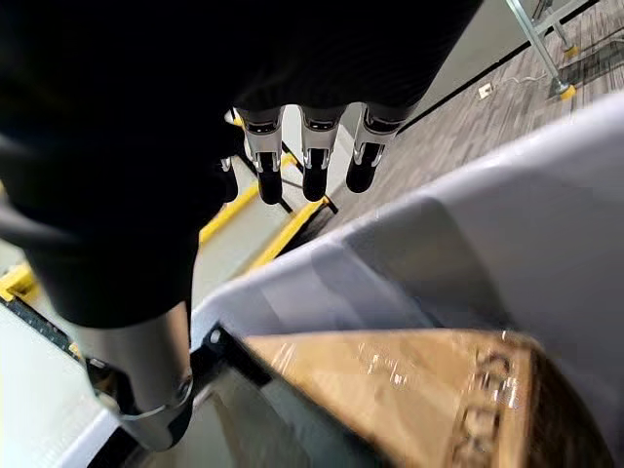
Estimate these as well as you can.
<question>Check whether the distance from the camera to point [450, 352] is below 6 cm. (Y/N)</question>
<answer>N</answer>
<question>does the camera sit more than 6 cm from point [590, 299]
(Y/N)</question>
<answer>Y</answer>
<question>Out of point [265, 148] and point [368, 106], which one is the farther away?</question>
<answer>Looks like point [265, 148].</answer>
<question>Can you see whether point [91, 327] or point [483, 406] is farther from the camera?</question>
<answer>That would be point [483, 406].</answer>
<question>Is point [585, 318] less than 20 cm from the camera? (Y/N)</question>
<answer>Y</answer>
